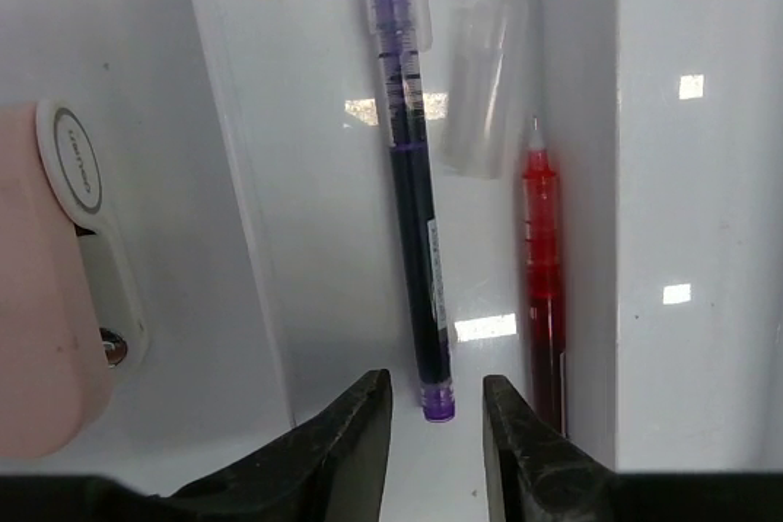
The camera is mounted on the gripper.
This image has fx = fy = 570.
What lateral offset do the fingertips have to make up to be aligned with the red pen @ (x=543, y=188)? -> right by 28 mm
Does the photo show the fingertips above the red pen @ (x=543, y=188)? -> no
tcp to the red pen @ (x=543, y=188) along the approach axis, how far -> 43 mm
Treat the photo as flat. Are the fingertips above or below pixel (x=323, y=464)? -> above
